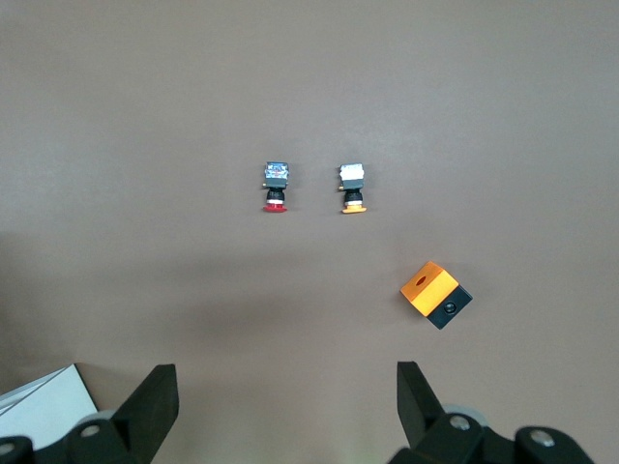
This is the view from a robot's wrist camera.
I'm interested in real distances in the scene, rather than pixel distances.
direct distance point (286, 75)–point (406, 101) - 19.9 centimeters.
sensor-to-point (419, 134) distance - 61.4 centimeters.
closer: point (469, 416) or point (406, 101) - Point (469, 416).
